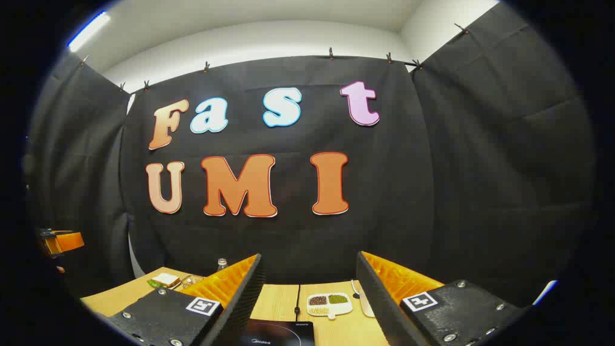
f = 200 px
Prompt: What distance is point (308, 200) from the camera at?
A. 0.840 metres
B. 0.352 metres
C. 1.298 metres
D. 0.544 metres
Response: A

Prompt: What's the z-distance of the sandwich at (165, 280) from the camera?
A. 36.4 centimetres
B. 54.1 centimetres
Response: B

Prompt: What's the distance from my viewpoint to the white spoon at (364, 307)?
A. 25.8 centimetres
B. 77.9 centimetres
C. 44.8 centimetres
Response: C

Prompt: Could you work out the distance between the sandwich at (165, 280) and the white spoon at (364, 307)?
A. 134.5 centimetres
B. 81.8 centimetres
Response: B

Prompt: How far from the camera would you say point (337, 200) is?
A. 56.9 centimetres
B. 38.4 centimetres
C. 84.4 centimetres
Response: C

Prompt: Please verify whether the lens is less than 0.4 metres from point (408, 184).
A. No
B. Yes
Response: A

